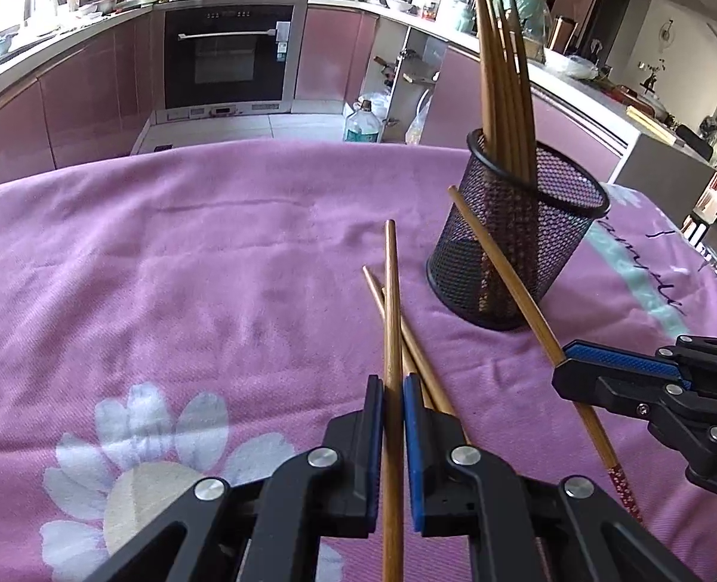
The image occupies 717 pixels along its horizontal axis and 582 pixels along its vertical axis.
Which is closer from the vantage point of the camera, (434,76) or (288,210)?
(288,210)

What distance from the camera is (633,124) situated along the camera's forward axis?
568 mm

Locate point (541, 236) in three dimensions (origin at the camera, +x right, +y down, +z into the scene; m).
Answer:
(0.091, -0.028, 0.167)

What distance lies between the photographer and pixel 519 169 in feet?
0.647

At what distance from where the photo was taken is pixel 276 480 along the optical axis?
0.071m

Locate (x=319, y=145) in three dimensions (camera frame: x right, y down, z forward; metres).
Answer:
(-0.036, -0.129, 0.310)

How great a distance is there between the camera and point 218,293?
0.200 meters

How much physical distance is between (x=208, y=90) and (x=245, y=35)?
40.5 cm

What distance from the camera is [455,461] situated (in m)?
0.075

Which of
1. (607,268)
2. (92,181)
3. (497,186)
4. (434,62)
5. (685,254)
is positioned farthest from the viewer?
(434,62)

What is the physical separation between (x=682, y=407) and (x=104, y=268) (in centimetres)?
29.5

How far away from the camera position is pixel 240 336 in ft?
0.603

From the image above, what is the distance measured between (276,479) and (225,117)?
238.3cm

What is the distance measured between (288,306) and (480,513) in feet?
0.526

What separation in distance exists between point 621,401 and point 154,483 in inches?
7.37

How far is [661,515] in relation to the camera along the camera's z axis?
130mm

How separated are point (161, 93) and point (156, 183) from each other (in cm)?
210.8

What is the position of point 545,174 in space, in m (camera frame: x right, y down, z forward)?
(0.122, -0.077, 0.210)

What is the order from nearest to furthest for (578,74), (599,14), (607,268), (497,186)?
(497,186) < (607,268) < (578,74) < (599,14)

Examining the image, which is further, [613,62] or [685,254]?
[613,62]

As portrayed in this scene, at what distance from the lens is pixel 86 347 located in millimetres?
157

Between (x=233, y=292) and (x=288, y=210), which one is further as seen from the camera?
(x=288, y=210)

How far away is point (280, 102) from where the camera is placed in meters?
2.086
